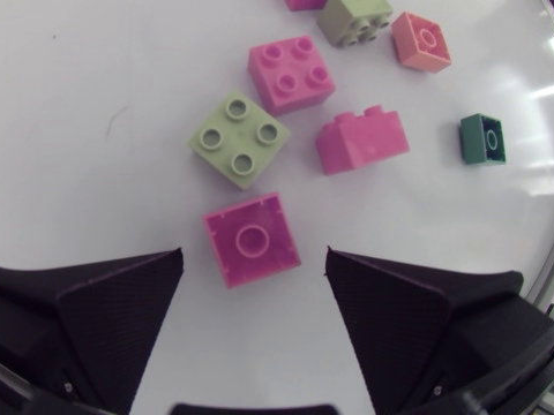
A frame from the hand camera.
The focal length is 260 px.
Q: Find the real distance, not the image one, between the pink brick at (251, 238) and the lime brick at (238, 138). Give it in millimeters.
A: About 40mm
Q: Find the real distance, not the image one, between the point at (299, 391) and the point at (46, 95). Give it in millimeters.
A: About 239mm
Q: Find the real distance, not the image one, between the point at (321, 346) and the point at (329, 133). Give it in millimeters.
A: About 114mm
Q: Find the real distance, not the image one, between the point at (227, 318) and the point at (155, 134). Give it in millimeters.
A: About 100mm
